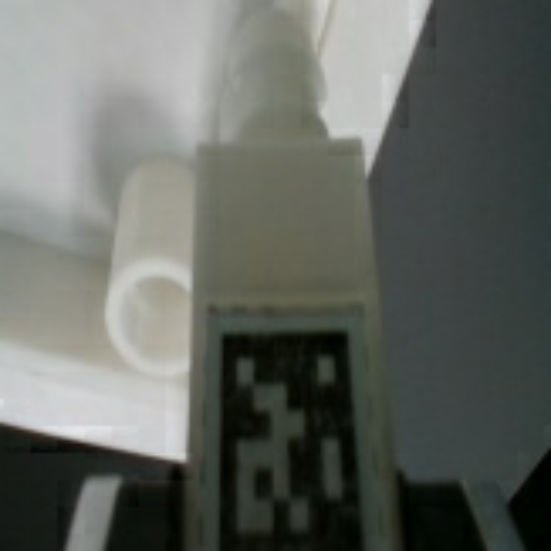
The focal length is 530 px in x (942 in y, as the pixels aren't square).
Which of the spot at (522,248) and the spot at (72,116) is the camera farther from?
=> The spot at (522,248).
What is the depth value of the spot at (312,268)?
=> 3.3in.
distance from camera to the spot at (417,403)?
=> 9.6in.
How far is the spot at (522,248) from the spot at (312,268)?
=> 5.8in.
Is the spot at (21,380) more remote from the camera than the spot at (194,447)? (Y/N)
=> Y.
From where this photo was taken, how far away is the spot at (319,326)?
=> 3.2in.
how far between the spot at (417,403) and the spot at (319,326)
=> 6.9in.
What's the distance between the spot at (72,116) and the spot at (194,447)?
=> 4.1in.
